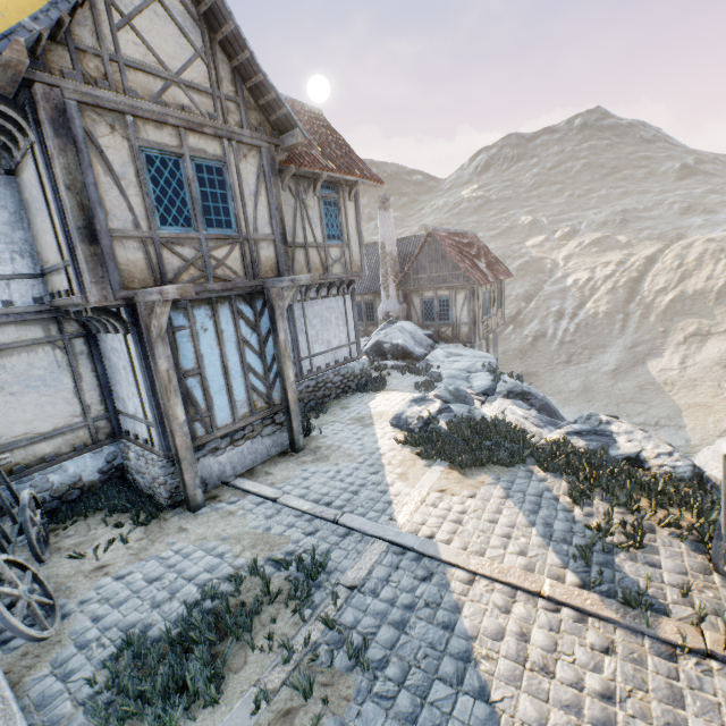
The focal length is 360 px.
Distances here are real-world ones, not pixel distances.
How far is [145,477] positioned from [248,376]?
9.28ft

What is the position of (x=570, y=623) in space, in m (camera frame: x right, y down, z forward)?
(2.29, 2.88, 4.02)

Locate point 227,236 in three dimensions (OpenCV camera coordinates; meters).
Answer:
(-2.73, -2.55, 7.31)

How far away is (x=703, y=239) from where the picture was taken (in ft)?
142

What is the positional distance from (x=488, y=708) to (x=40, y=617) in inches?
206

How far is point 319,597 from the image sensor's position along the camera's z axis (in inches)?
185

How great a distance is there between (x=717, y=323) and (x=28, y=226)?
154ft

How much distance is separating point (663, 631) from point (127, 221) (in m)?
8.92

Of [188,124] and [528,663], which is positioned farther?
[188,124]

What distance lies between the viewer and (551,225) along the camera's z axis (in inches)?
2667

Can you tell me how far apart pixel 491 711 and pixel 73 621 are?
5.15 m

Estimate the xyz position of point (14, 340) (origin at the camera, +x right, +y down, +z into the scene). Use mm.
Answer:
(-6370, -404, 6629)

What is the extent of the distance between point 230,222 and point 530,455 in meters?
7.79

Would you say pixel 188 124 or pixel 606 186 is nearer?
pixel 188 124

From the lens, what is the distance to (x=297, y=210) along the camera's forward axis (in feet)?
33.5

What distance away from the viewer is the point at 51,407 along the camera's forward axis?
23.4ft

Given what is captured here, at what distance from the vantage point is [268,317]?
27.8 feet

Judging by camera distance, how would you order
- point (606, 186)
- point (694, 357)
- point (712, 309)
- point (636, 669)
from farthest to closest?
point (606, 186) > point (712, 309) > point (694, 357) > point (636, 669)

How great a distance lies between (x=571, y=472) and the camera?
6.66 m

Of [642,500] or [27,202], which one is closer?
[642,500]

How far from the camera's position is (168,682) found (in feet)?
12.3

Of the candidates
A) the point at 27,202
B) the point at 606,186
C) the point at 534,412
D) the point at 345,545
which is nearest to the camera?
the point at 345,545

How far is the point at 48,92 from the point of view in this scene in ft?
16.7
